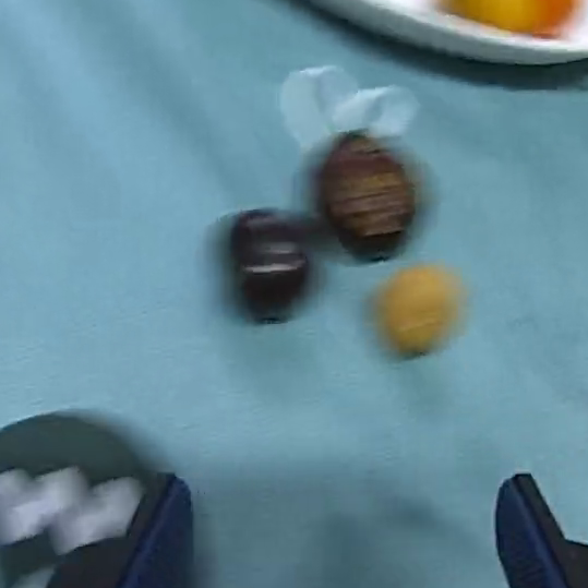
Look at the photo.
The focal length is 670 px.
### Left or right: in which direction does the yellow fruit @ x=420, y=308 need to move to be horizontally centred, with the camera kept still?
left

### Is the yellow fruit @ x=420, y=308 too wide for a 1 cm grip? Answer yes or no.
Yes.

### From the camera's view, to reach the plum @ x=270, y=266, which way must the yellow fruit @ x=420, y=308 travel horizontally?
left

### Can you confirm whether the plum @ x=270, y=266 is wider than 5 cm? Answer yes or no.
No.

